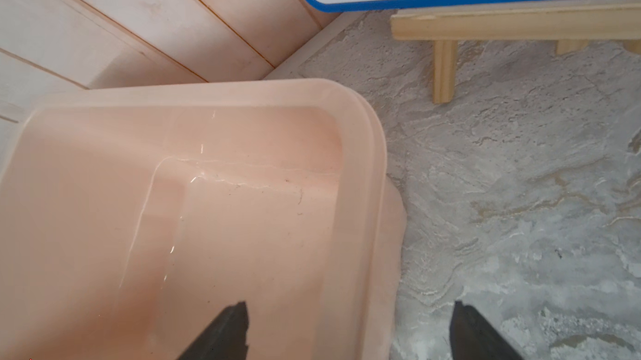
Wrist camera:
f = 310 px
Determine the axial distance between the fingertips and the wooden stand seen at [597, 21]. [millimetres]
Along where the gripper points, the separation between its tips and the wooden stand seen at [597, 21] is 88 millimetres.
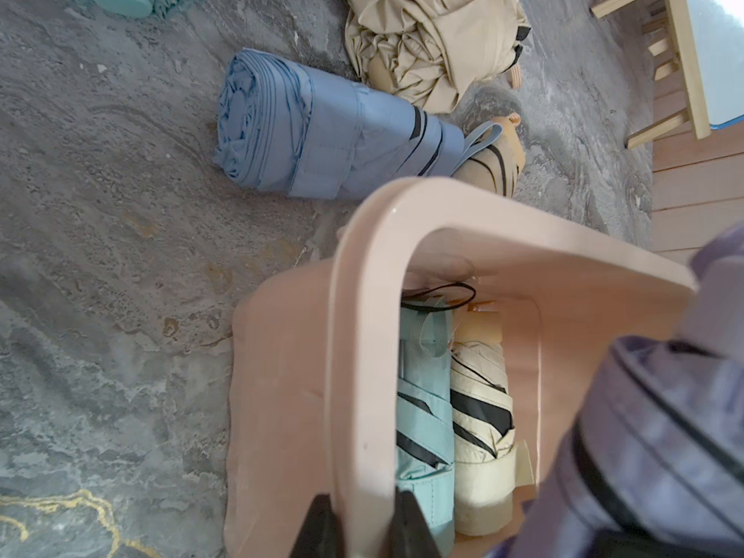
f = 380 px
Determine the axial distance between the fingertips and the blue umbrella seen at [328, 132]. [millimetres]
Along where the gripper points, the separation between its tips and the blue umbrella seen at [328, 132] is 136 millimetres.
